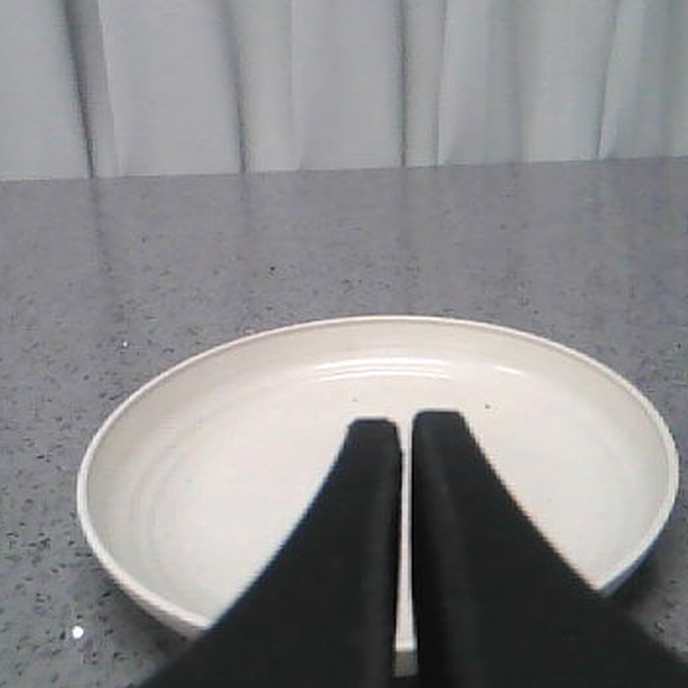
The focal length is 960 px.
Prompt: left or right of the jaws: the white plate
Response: Left

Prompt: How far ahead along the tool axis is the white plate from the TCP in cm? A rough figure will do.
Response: Approx. 19 cm

